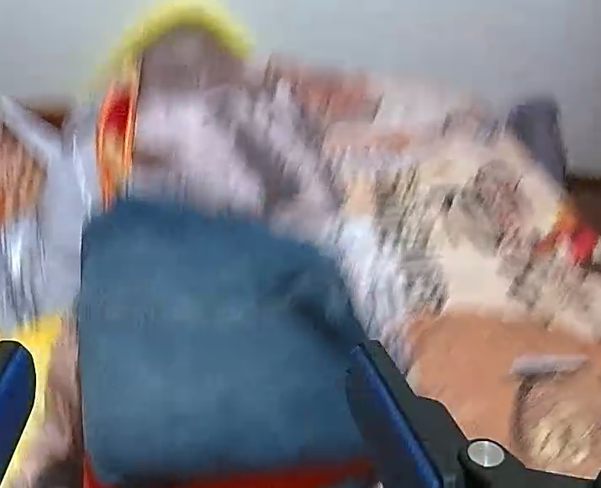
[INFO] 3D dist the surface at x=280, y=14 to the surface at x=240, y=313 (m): 1.2
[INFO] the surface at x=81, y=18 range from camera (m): 1.3
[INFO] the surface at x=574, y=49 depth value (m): 1.6
